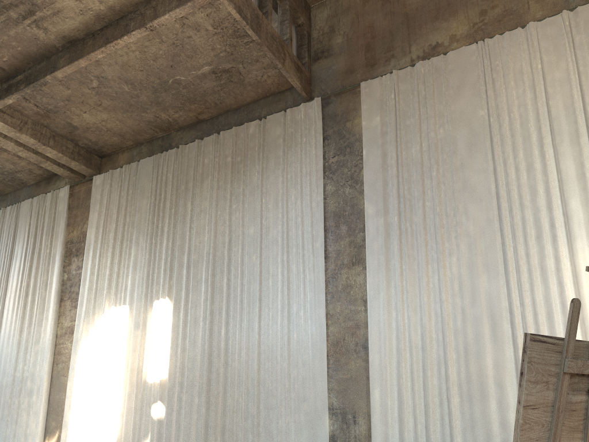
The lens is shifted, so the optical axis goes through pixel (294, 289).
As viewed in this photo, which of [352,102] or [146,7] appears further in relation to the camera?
[352,102]

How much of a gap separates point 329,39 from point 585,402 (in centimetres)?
1219

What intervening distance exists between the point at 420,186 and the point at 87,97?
28.5 feet

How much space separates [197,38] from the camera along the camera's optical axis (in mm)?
10846

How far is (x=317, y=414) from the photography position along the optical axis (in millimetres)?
9826

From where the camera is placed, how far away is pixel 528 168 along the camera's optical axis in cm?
897

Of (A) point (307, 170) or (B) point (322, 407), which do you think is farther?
(A) point (307, 170)

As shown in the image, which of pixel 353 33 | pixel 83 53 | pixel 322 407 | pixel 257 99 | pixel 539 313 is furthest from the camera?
pixel 257 99

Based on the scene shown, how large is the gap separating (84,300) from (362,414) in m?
8.75

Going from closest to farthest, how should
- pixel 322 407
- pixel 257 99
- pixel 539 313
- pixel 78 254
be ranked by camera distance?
1. pixel 539 313
2. pixel 322 407
3. pixel 257 99
4. pixel 78 254

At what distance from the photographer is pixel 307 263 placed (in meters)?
10.8

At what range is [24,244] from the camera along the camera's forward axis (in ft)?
53.5

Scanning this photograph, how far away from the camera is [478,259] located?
8995 mm

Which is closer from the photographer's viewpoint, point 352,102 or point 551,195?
point 551,195

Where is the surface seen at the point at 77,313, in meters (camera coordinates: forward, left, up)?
(14.10, 6.04, -0.68)

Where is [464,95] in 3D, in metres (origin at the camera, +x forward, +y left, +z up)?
(9.91, -3.33, 3.79)

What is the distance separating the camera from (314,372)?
33.0ft

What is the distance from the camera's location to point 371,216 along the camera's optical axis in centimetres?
1028

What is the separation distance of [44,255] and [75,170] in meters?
2.79

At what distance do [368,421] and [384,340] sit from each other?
5.08 feet

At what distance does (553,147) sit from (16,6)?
10.6 metres

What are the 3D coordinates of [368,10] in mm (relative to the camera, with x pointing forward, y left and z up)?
(11809, -1727, 6508)

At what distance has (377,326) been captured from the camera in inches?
380
